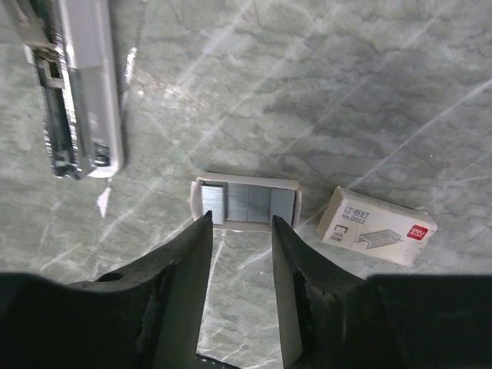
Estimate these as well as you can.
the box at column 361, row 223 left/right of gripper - Right.
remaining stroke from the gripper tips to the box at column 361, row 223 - 0.6 centimetres.
